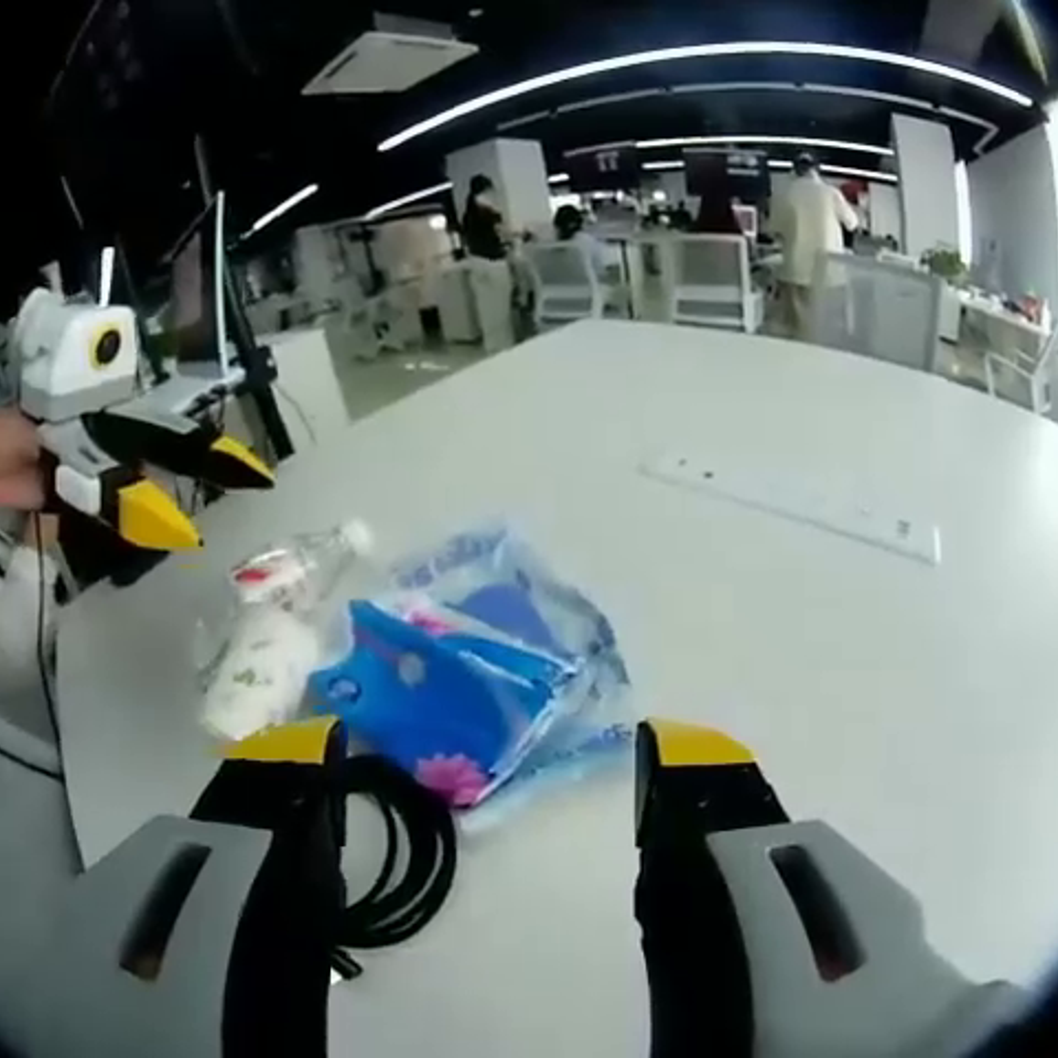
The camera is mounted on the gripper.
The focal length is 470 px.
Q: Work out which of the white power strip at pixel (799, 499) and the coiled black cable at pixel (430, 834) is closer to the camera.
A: The coiled black cable.
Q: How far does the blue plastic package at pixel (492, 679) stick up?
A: Its top is 5.0 cm up.
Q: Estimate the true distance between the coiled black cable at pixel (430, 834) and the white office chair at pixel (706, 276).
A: That's roughly 258.3 cm.
